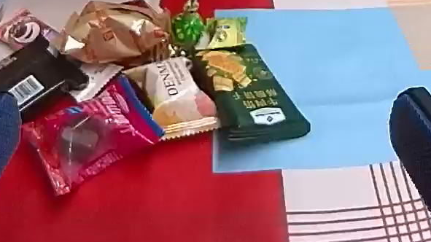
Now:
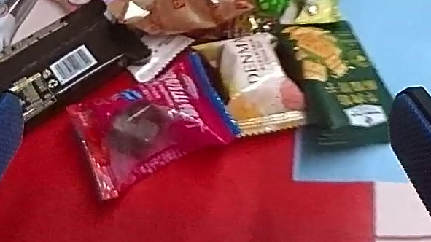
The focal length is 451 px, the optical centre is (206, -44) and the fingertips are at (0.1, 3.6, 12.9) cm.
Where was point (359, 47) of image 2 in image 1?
[262, 63]
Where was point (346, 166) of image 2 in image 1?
[256, 158]
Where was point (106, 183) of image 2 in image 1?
[59, 182]
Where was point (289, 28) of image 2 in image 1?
[201, 52]
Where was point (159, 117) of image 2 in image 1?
[98, 127]
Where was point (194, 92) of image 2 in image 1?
[125, 106]
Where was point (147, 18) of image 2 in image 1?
[83, 49]
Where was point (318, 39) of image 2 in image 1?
[226, 59]
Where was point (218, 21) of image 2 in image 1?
[142, 49]
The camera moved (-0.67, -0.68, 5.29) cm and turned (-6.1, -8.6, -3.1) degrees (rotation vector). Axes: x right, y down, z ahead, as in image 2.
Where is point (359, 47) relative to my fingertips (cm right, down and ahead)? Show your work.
In image 1: (262, 63)
Lens distortion: too large to triangulate
Estimated depth ≈ 24.0 cm
Right of the camera ≈ 8.6 cm
Down from the camera ≈ 5.1 cm
From the fingertips = (right, down, depth) - fingertips = (8.6, 5.1, 24.0) - (0.1, 3.6, 12.9) = (8.5, 1.5, 11.1) cm
Would the fingertips close on that exact spot? no
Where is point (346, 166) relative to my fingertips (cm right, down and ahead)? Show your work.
In image 1: (256, 158)
Lens distortion: too large to triangulate
Estimated depth ≈ 19.2 cm
Right of the camera ≈ 6.8 cm
Down from the camera ≈ 10.1 cm
From the fingertips = (right, down, depth) - fingertips = (6.8, 10.1, 19.2) - (0.1, 3.6, 12.9) = (6.7, 6.5, 6.3) cm
Would the fingertips close on that exact spot? no
